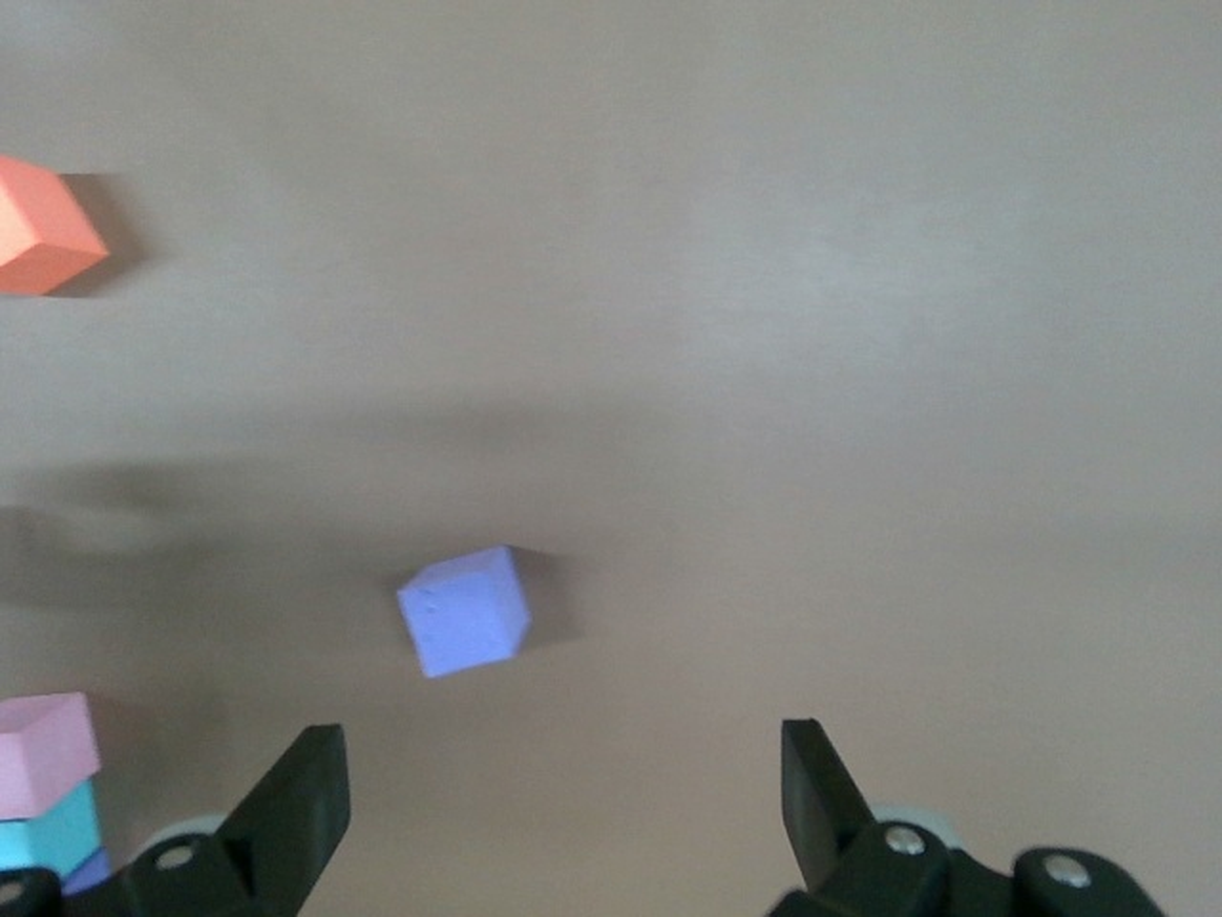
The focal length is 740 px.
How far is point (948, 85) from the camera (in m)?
0.46
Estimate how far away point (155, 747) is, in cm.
56.1
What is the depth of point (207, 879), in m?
0.10
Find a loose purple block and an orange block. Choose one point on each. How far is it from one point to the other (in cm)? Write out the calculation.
Loose purple block: at (464, 612), depth: about 46.6 cm
Orange block: at (42, 226), depth: about 44.5 cm
Difference in the image plane: about 34.8 cm
Depth difference = 46.6 - 44.5 = 2.1 cm
Straight-line distance = sqrt(difference in the image plane^2 + depth difference^2) = sqrt(34.8^2 + 2.1^2) = 34.9 cm
